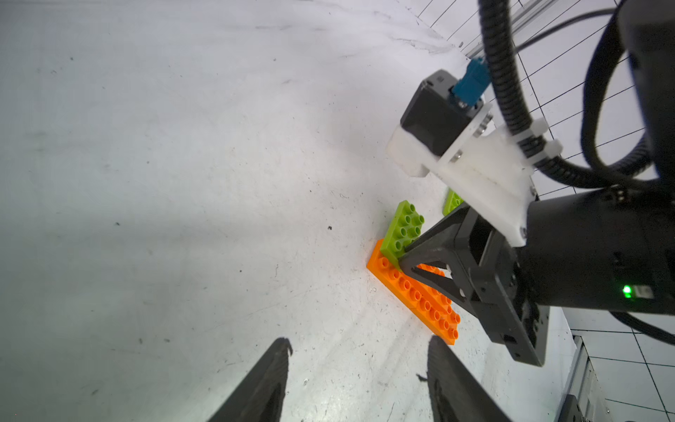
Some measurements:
camera to the spot at (542, 346) longer than camera to the spot at (183, 39)? Reply YES or NO.
Answer:
NO
camera to the spot at (210, 213) longer than camera to the spot at (336, 108)? Reply YES or NO.
Answer:
NO
camera to the spot at (149, 352) longer than camera to the spot at (173, 137)? Reply YES or NO.
Answer:
NO
